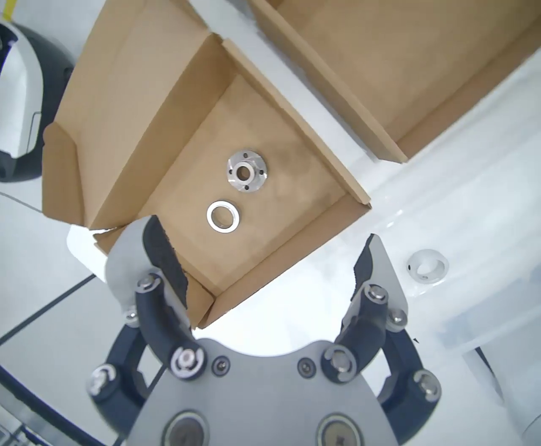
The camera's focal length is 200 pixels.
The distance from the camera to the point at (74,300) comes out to 553 mm.
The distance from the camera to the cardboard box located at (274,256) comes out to 300 mm.
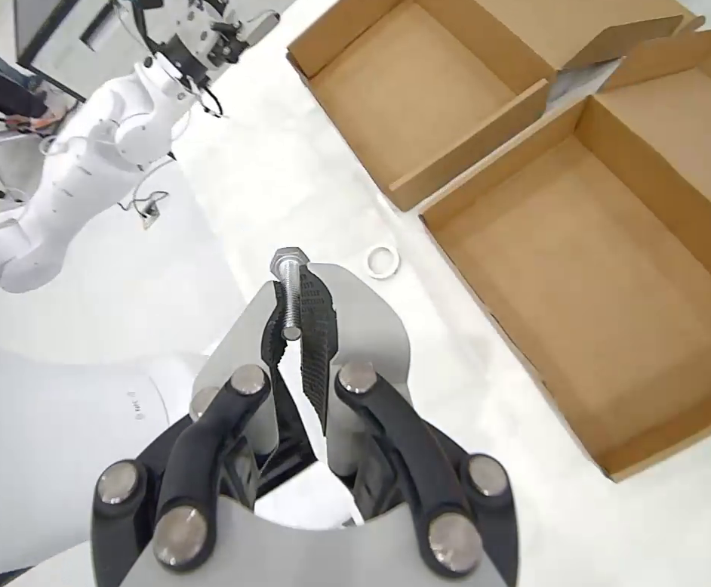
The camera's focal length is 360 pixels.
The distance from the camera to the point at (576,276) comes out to 417 mm.
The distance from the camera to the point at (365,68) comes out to 565 mm.
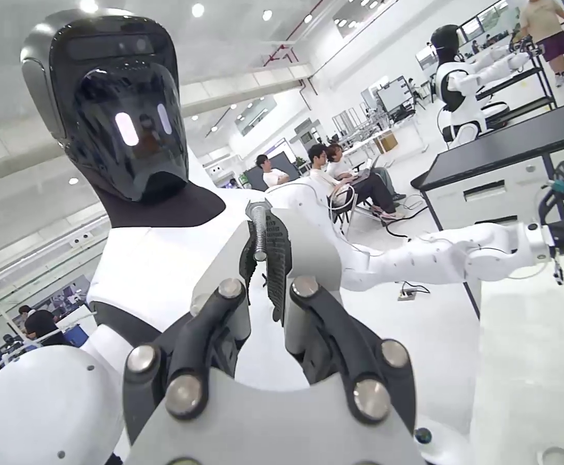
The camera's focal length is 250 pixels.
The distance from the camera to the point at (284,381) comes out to 302 mm.
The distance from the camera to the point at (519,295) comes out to 519 mm.
